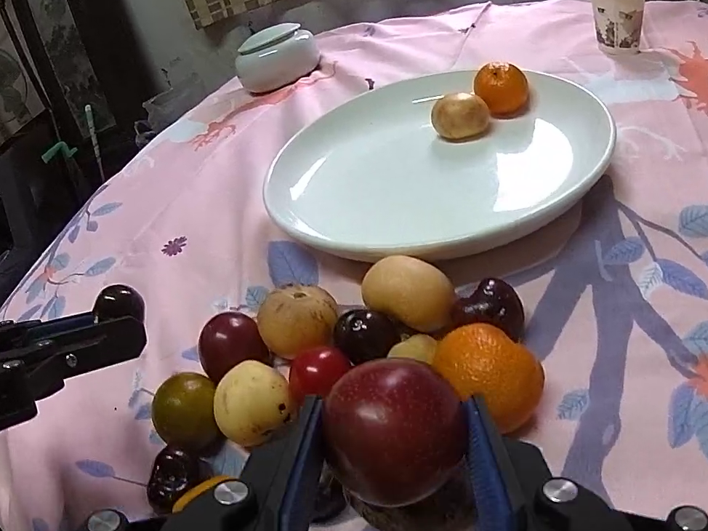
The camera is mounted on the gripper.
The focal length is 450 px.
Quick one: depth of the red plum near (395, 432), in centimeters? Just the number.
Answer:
10.1
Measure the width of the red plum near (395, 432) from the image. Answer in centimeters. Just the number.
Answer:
3.6
